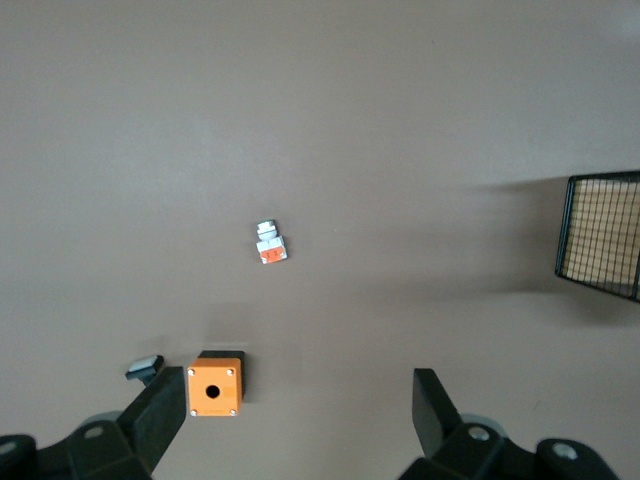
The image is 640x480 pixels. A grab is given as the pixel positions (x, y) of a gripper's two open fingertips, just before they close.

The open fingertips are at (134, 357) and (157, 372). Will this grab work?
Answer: Yes

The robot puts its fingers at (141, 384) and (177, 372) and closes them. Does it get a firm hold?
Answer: No

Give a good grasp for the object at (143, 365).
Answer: [[141, 354], [151, 380]]

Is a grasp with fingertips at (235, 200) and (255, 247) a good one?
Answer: No

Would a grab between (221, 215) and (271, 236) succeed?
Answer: No

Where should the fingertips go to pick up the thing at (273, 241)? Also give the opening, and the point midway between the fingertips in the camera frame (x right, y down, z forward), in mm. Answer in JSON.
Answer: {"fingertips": [[253, 246], [288, 235]], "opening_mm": 58, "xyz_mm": [-80, -5, 598]}

